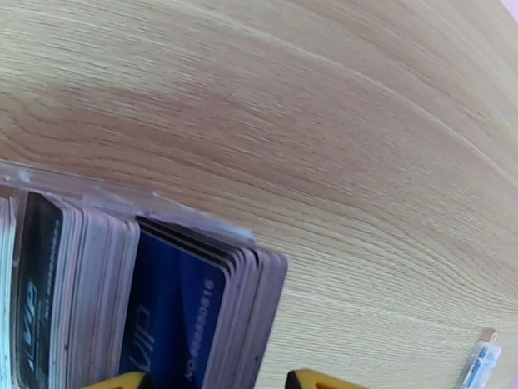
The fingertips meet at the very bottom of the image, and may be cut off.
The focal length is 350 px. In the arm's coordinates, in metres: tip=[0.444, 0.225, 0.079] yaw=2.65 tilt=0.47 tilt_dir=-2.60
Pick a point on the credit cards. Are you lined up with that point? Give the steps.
Credit cards: pixel (179, 317)
Going straight down, the gripper lands at: (223, 387)
Error right in the picture: about -0.011 m
Error up in the picture: about 0.023 m
Picture right, in the arm's axes = (cos(yaw), sin(yaw)) = (cos(2.65), sin(2.65)) = (-0.882, 0.472)
Picture up, in the arm's axes = (-sin(yaw), cos(yaw)) = (-0.472, -0.882)
Move = error right * picture right + error up * picture up = -0.011 * (-0.882, 0.472) + 0.023 * (-0.472, -0.882) = (-0.001, -0.025) m
New position = tip + move = (0.444, 0.225) + (-0.001, -0.025) = (0.443, 0.200) m
Distance to move = sqrt((-0.001)^2 + (-0.025)^2) = 0.025 m
Lined up (within 0.02 m)? 0.025 >= 0.02, so no
